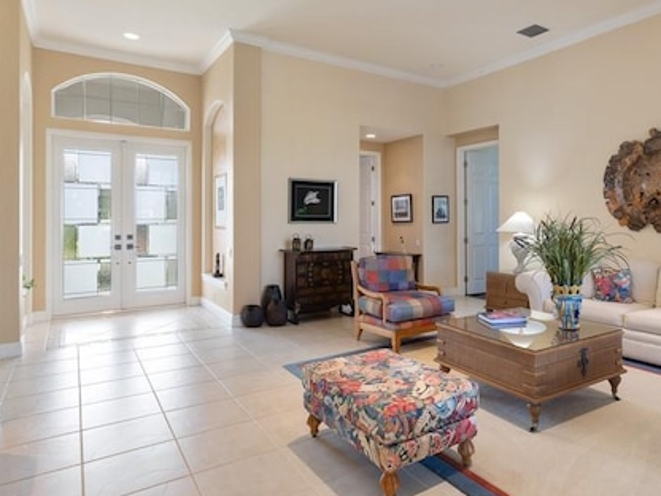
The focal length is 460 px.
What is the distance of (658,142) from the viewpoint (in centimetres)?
438

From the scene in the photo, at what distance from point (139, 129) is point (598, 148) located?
6159 mm

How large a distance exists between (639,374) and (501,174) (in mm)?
3486

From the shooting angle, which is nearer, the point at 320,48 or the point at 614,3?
the point at 614,3

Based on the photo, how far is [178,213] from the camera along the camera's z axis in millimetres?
7366

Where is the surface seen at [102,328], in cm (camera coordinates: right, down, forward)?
(-267, 94, 613)

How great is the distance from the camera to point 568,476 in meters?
2.32

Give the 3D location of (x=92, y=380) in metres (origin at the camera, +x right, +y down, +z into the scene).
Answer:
(-1.91, 1.08, 4.25)

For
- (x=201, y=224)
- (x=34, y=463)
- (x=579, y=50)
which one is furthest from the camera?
(x=201, y=224)

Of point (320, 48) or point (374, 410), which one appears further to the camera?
point (320, 48)

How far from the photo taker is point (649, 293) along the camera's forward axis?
14.4 feet

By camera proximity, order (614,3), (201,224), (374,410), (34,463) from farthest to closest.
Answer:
(201,224)
(614,3)
(34,463)
(374,410)

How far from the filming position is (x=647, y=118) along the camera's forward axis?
4.52 meters

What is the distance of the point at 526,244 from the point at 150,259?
552 centimetres

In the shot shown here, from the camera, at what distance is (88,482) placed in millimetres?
2679

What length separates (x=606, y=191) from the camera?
494 centimetres

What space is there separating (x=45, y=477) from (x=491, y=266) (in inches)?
272

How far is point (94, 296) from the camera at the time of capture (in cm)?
698

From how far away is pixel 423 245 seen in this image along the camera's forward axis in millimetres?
7449

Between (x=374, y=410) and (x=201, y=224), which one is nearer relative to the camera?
(x=374, y=410)

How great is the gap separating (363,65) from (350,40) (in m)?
0.87

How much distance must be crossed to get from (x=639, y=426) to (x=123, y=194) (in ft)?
21.9

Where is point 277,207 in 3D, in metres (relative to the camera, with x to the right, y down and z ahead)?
(-0.65, -0.54, 6.19)
